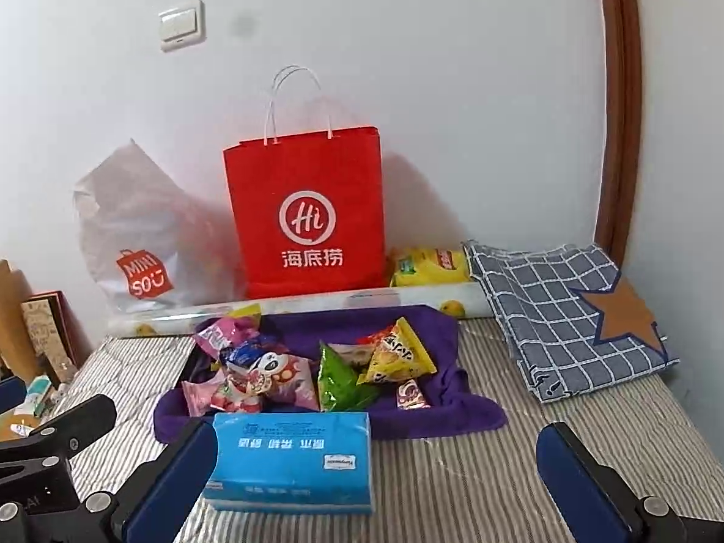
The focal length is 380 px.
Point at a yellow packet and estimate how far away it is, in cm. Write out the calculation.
Location: (402, 358)
Edges: (361, 382), (421, 342)
Apparent size = √((421 - 361)² + (382 - 342)²) = 72 px
Real size ≈ 8.2 cm
Distance from the camera = focal length × real size / apparent size = 380 × 8.2 / 72 = 43.3 cm
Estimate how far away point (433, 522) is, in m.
0.296
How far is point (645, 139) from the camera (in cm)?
50.6
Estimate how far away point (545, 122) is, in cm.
57.4
